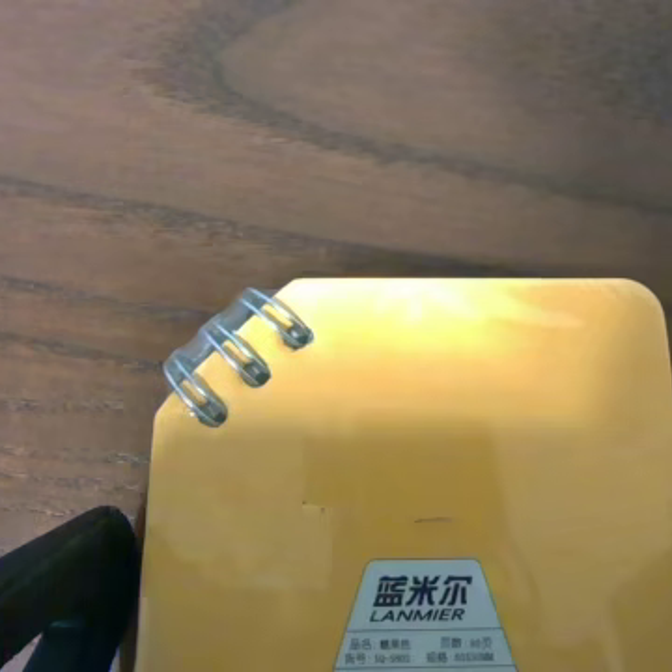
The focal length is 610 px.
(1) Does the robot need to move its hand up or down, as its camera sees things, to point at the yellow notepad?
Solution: up
